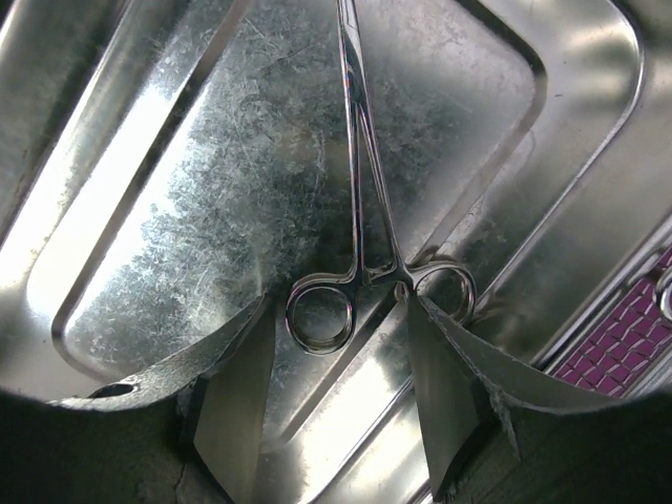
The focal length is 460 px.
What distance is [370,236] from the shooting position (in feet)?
0.50

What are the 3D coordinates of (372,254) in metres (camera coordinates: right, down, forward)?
(0.012, 0.001, 0.153)

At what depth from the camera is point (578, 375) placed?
0.386 feet

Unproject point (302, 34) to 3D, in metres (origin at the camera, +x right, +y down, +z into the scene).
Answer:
(-0.010, -0.063, 0.132)

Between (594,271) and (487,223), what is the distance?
3.8 cm

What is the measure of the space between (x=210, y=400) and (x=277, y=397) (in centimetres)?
9.8

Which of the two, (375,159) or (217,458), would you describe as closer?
(217,458)

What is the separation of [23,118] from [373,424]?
0.15 metres

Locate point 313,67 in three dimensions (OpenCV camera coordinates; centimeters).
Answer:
(-0.7, -5.5, 13.5)

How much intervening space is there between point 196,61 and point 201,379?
9.5 cm

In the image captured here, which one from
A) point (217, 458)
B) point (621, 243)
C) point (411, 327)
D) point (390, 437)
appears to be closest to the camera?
point (217, 458)

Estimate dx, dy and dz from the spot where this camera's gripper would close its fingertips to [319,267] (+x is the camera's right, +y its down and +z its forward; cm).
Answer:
(-0.7, -1.2, 0.4)

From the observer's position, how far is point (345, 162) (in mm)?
143

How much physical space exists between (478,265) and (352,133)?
2.46 inches

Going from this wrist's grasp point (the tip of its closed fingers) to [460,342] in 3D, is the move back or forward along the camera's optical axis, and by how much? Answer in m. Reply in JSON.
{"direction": "back", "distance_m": 0.049}

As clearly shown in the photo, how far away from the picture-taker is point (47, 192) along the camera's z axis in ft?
0.46

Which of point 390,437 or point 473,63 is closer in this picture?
point 473,63

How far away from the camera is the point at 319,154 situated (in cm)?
14.2

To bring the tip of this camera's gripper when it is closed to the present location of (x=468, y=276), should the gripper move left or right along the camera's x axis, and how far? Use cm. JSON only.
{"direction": "right", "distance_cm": 4.5}

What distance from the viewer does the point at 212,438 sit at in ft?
0.26

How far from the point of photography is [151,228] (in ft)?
0.48

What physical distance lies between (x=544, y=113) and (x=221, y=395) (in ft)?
0.42

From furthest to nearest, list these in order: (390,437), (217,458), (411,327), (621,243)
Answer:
(390,437)
(411,327)
(621,243)
(217,458)

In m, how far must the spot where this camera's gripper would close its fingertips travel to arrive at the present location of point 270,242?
0.03

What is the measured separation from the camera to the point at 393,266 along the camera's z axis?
154 mm

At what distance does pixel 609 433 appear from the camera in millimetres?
41

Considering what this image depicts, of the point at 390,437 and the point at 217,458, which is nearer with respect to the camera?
the point at 217,458
